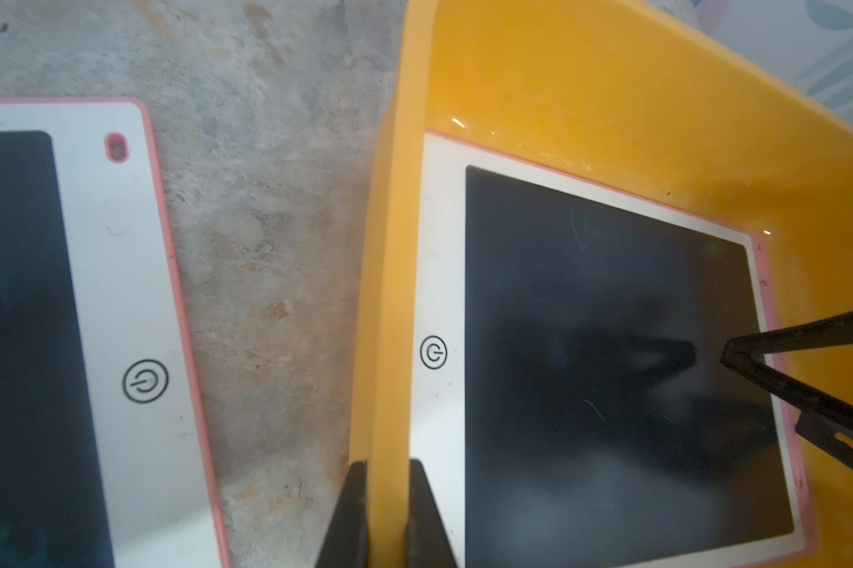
Relative to where the gripper currently aims, the tablet @ 42,477 lies ten centimetres left and one centimetre down.
Measured from the camera, the tablet @ 42,477 is ten centimetres away.
